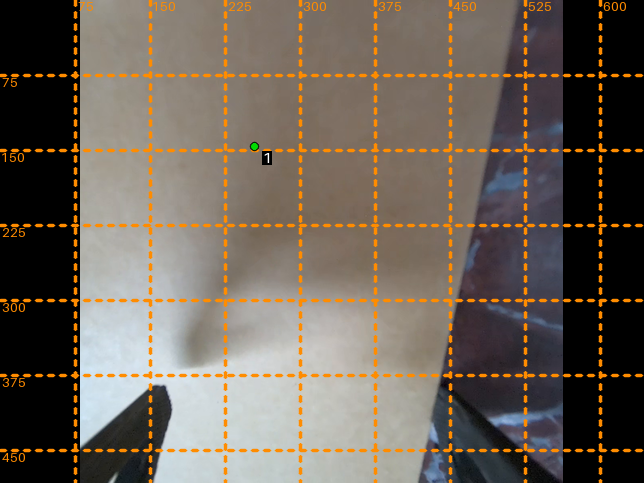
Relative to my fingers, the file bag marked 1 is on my left.
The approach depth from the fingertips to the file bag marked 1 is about 1 cm.
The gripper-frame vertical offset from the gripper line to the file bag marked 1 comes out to 8 cm up.
